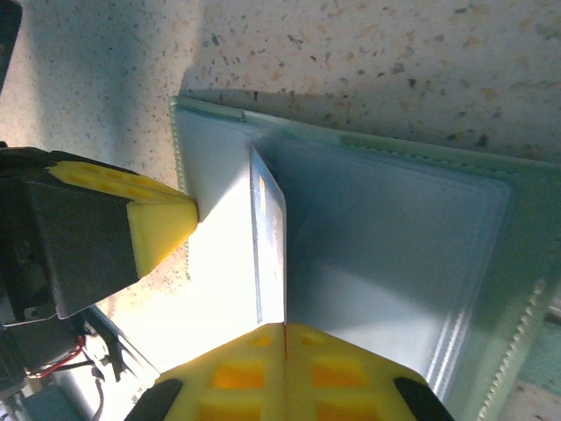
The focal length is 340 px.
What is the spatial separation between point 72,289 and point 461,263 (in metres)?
0.141

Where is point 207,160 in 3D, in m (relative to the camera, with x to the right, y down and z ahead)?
(-0.034, -0.024, 0.157)

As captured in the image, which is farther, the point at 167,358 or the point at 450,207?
the point at 167,358

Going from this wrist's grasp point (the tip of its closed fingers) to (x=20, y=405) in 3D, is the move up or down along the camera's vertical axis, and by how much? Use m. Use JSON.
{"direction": "down", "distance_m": 0.297}

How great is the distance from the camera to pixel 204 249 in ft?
0.606

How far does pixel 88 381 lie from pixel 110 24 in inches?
19.70

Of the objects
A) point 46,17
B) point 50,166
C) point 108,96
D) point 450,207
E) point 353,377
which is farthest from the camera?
point 46,17

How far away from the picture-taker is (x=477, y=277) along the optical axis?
0.093 m

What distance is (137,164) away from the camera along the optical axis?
0.684 feet

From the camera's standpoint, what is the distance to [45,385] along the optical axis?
0.653 metres

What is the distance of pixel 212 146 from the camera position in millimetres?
152

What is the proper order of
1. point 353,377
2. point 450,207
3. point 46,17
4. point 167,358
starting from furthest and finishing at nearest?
point 167,358 → point 46,17 → point 450,207 → point 353,377

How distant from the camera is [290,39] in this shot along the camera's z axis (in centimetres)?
11.4

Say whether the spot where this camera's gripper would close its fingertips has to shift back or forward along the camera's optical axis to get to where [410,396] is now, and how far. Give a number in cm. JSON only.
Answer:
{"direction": "back", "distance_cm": 3.6}

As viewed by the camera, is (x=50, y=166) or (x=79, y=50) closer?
(x=50, y=166)

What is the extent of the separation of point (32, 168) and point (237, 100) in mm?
86

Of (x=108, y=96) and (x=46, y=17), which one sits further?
(x=46, y=17)

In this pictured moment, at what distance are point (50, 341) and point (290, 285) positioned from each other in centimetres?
36.4

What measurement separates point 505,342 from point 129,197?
13.9 cm

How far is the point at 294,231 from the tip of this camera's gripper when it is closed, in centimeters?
4.9

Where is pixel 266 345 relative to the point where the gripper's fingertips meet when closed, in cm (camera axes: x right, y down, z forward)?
(-0.5, -0.5, -1.6)

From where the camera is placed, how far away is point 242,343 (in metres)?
0.078

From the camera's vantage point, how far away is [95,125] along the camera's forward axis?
0.754ft

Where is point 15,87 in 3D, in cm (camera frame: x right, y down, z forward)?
(-24.6, -11.7, 31.4)

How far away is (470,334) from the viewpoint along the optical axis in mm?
97

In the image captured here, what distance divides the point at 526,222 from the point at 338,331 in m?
0.077

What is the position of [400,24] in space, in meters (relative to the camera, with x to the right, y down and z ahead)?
(0.032, -0.050, 0.091)
